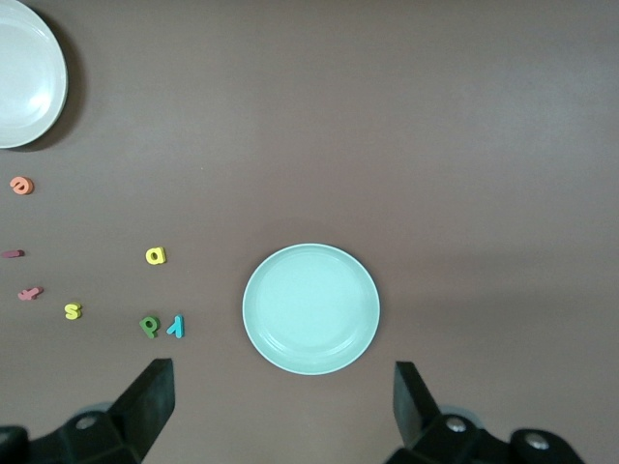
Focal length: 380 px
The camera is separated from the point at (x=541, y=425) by 58.4 cm.
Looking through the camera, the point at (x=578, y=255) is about 54.3 cm away.
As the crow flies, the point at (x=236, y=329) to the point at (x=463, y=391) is 36.6 cm.
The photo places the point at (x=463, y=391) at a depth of 57.9 cm.
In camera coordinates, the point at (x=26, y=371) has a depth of 59.3 cm.
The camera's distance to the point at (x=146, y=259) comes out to 56.1 cm.
